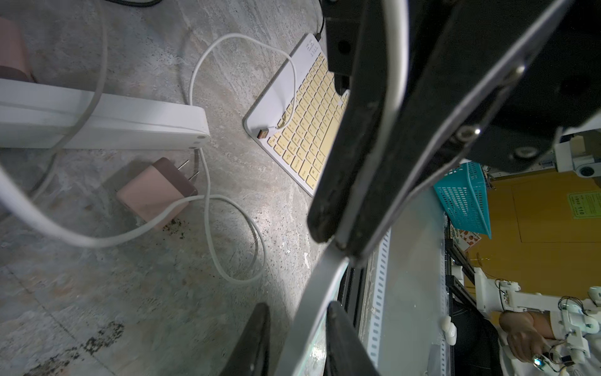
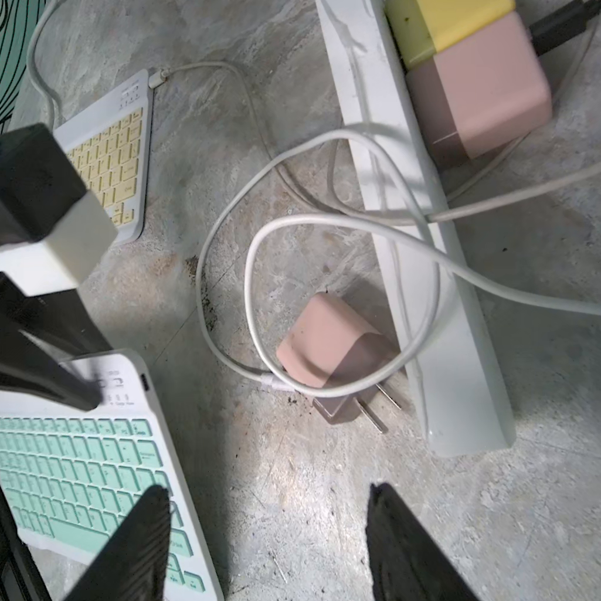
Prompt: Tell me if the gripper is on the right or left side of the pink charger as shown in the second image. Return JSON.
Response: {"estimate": "left"}

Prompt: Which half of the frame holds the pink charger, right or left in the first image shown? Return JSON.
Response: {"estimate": "left"}

